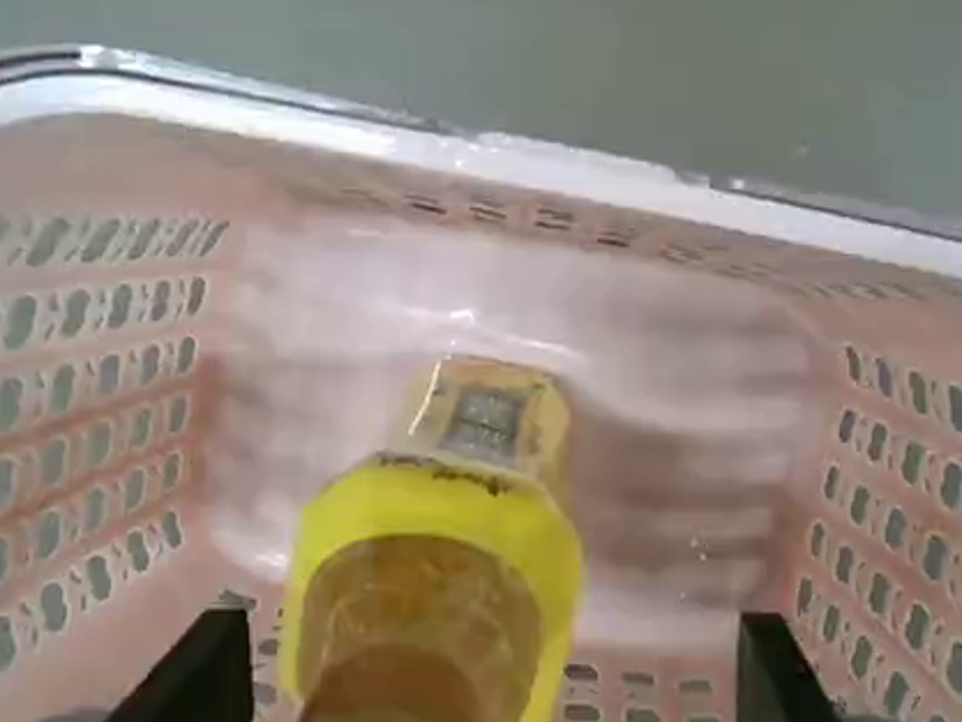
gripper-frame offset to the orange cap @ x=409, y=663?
0.5 inches to the left, 0.0 inches down, 0.5 inches back
